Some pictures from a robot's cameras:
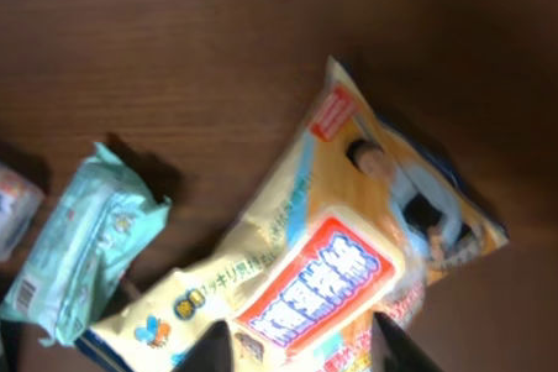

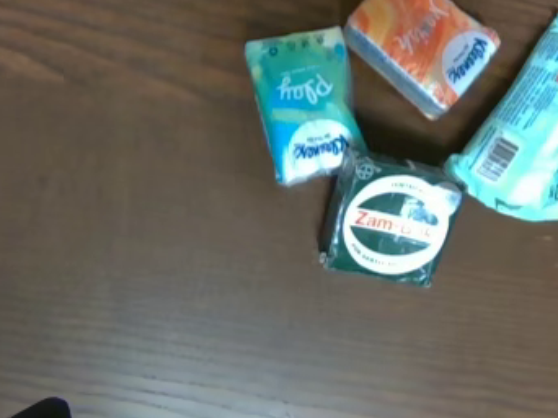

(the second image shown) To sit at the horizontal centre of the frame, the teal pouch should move left.
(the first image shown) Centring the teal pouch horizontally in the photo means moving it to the right.
